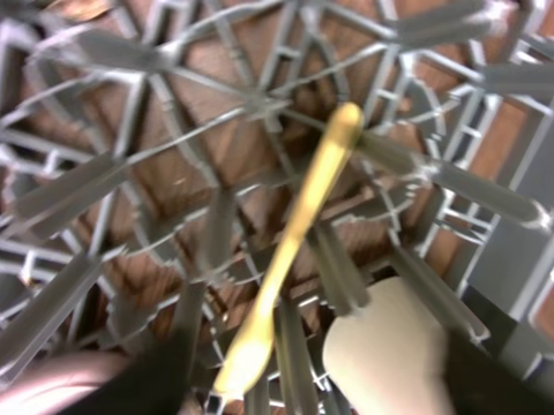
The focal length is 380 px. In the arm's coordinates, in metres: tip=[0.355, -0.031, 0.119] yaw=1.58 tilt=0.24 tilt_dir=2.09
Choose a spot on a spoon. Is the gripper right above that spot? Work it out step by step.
Spoon: pixel (291, 247)
Spot straight below the gripper: (271, 203)
Offset right in the picture ≈ 0.007 m
Offset up in the picture ≈ -0.014 m
Picture right, in the arm's axes = (cos(yaw), sin(yaw)) = (cos(1.58), sin(1.58)) = (-0.009, 1.000)
Picture up, in the arm's axes = (-sin(yaw), cos(yaw)) = (-1.000, -0.009)
Move = offset right · picture right + offset up · picture up = 0.007 · (-0.009, 1.000) + (-0.014) · (-1.000, -0.009) = (0.014, 0.007) m
Goal = tip + move = (0.355, -0.031) + (0.014, 0.007) = (0.369, -0.024) m
Distance to move = √(0.014² + 0.007²) = 0.016 m
Lined up (within 0.02 m)? 0.016 < 0.02, so yes
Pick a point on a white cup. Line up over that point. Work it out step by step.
White cup: pixel (383, 347)
Spot straight below the gripper: (271, 203)
Offset right in the picture ≈ 0.046 m
Offset up in the picture ≈ -0.053 m
Picture right, in the arm's axes = (cos(yaw), sin(yaw)) = (cos(1.58), sin(1.58)) = (-0.009, 1.000)
Picture up, in the arm's axes = (-sin(yaw), cos(yaw)) = (-1.000, -0.009)
Move = offset right · picture right + offset up · picture up = 0.046 · (-0.009, 1.000) + (-0.053) · (-1.000, -0.009) = (0.053, 0.046) m
Goal = tip + move = (0.355, -0.031) + (0.053, 0.046) = (0.408, 0.015) m
Distance to move = √(0.053² + 0.046²) = 0.070 m
Lined up to begin with (within 0.02 m)? 0.070 ≥ 0.02, so no
